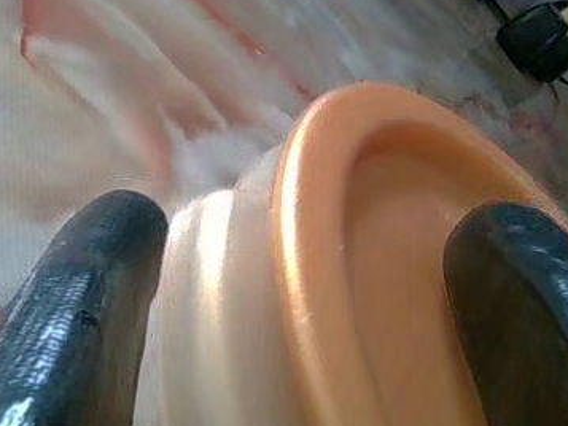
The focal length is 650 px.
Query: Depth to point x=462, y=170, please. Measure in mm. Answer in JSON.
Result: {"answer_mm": 137}
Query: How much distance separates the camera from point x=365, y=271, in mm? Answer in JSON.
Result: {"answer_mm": 98}
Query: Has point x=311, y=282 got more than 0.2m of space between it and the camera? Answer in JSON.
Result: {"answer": false}
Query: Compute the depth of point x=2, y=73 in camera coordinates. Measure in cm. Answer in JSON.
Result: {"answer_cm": 14.7}
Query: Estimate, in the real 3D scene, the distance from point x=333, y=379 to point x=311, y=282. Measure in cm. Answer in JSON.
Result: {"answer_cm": 1.2}
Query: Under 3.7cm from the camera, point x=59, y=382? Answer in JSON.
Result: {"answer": false}
